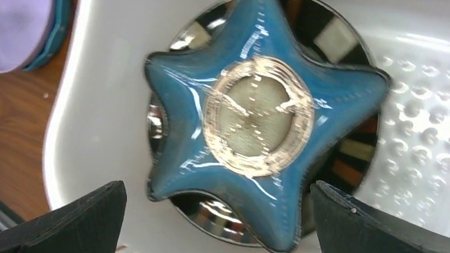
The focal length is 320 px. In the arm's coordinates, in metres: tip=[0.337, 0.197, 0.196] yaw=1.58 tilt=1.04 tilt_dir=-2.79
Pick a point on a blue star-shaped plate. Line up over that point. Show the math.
Blue star-shaped plate: at (255, 110)
Going straight down, the gripper lands at: (291, 180)
Error right in the picture: about -0.035 m
Error up in the picture: about 0.059 m
Picture right, in the arm's axes = (cos(yaw), sin(yaw)) = (cos(1.58), sin(1.58)) = (-0.009, 1.000)
Picture up, in the arm's axes = (-sin(yaw), cos(yaw)) = (-1.000, -0.009)
Move = error right * picture right + error up * picture up = -0.035 * (-0.009, 1.000) + 0.059 * (-1.000, -0.009) = (-0.059, -0.036) m
Target = tip + move = (0.337, 0.197) + (-0.059, -0.036) = (0.278, 0.161) m
Length of the move = sqrt((-0.059)^2 + (-0.036)^2) = 0.069 m
Already lined up (within 0.02 m)? 0.069 >= 0.02, so no
